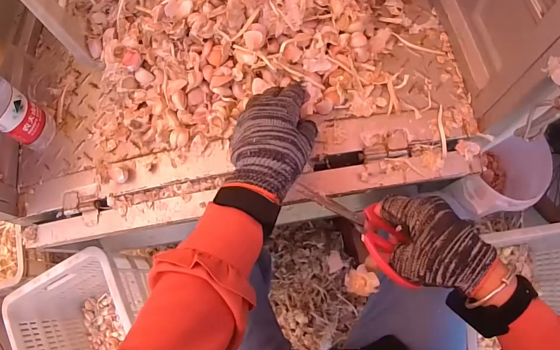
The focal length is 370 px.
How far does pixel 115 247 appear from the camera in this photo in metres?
0.714

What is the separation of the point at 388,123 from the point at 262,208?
228 mm

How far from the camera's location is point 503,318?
0.939ft

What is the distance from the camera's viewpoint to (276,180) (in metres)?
0.361

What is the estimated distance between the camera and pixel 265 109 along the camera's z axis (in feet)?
1.223

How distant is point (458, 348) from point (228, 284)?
36.6cm

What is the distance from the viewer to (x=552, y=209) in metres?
0.821

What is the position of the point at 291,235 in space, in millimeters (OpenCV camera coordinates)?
(28, 141, 860)

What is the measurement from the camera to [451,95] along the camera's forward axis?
1.569ft

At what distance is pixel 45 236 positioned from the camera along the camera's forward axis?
1.630 ft

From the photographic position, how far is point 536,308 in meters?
0.268

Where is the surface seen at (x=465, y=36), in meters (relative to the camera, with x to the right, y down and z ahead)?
(0.270, -0.215, 0.474)

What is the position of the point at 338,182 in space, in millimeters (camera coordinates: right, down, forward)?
(75, 9, 472)

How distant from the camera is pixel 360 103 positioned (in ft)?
1.558

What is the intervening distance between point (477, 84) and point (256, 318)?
0.449 metres
